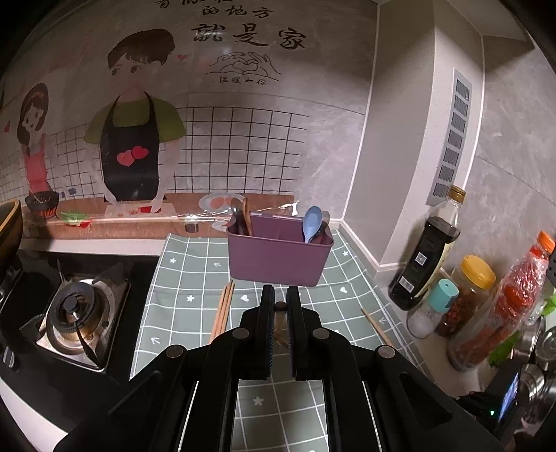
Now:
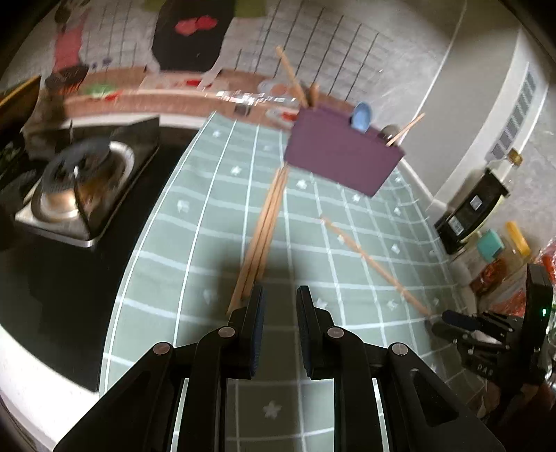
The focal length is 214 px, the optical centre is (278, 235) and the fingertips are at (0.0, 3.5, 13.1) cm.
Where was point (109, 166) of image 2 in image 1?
[98, 307]
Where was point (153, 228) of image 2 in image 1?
[139, 359]
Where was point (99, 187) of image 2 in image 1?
[95, 326]
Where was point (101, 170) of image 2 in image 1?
[93, 313]
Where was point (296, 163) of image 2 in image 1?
[239, 277]
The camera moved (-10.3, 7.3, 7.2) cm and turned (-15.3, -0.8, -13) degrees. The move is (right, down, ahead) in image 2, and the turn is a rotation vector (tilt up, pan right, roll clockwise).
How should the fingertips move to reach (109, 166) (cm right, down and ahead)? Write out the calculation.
Match in image 1: (98, 307)
Lens distortion: too large to triangulate
Estimated depth ≈ 20.3 cm
Right of the camera ≈ -22.0 cm
Down from the camera ≈ -8.9 cm
From the fingertips = (right, down, depth) - fingertips = (-22.0, -8.9, 20.3) - (0.0, 3.5, 13.1) = (-22.0, -12.4, 7.2) cm
Would the fingertips close on that exact spot? no
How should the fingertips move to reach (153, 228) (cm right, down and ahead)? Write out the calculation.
Match in image 1: (139, 359)
Lens distortion: too large to triangulate
Estimated depth ≈ 18.5 cm
Right of the camera ≈ -12.4 cm
Down from the camera ≈ -0.6 cm
From the fingertips = (right, down, depth) - fingertips = (-12.4, -0.6, 18.5) - (0.0, 3.5, 13.1) = (-12.4, -4.1, 5.4) cm
Would the fingertips close on that exact spot? no
